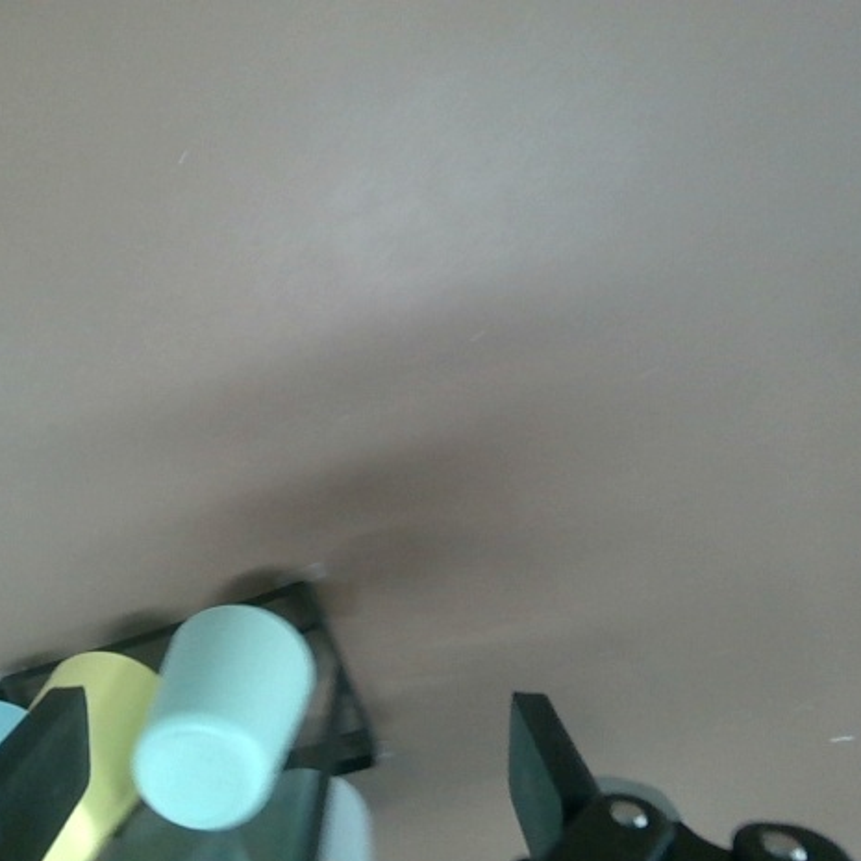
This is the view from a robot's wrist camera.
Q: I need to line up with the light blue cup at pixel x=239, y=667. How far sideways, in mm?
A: left by 39
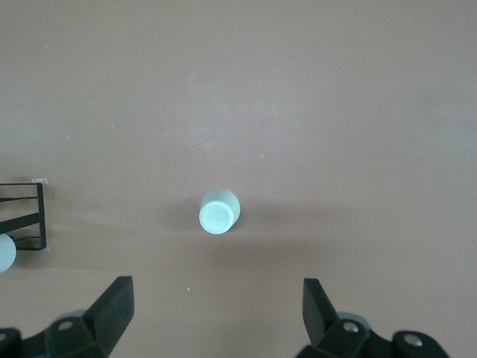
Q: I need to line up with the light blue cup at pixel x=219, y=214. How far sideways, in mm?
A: left by 20
